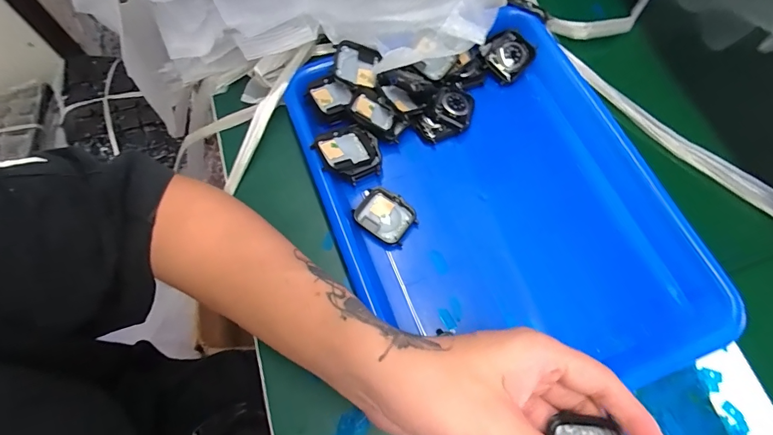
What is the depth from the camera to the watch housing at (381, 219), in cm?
32.5
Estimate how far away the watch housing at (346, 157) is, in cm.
33.4
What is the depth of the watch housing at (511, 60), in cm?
37.9
